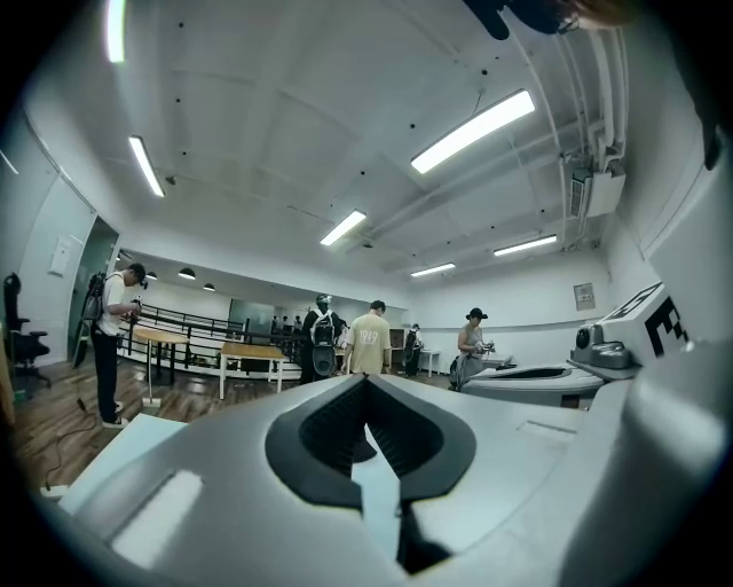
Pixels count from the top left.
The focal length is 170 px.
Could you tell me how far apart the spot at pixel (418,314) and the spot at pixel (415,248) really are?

250 cm

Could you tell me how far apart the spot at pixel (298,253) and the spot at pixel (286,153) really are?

230 cm

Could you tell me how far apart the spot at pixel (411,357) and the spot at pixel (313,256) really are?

386 cm

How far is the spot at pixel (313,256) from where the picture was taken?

420 cm

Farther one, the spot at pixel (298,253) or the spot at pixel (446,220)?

the spot at pixel (298,253)

